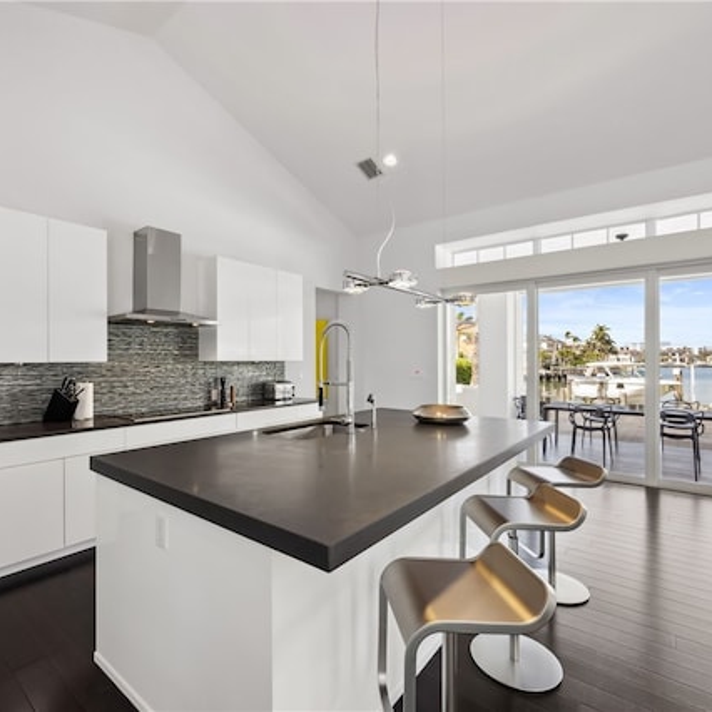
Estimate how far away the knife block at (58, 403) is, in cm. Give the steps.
Endpoints: (61, 389), (47, 423)
Real size: about 27.4 cm
Size in the image = sqrt((61 - 47)^2 + (423 - 389)^2) = 37 px
Focal length: about 440 px
Depth = focal length * real size / size in the image = 440 * 27.4 / 37 = 325.8 cm
